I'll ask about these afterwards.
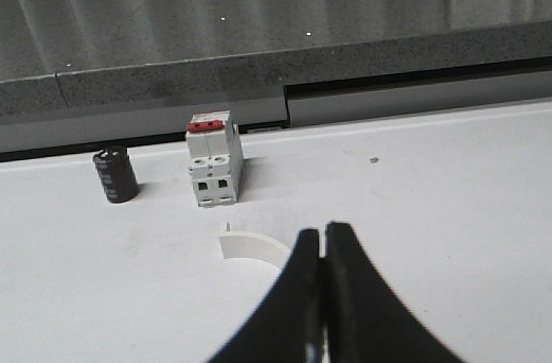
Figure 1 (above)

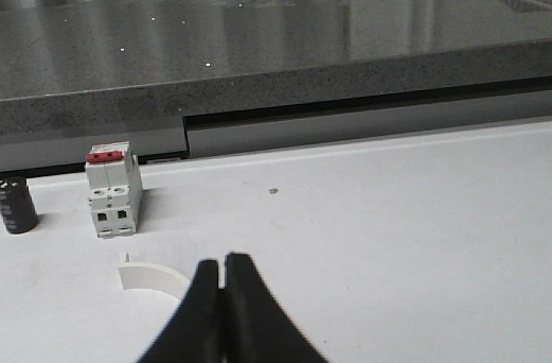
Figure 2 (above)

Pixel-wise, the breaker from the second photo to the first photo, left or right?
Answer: right
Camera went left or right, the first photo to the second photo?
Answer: right
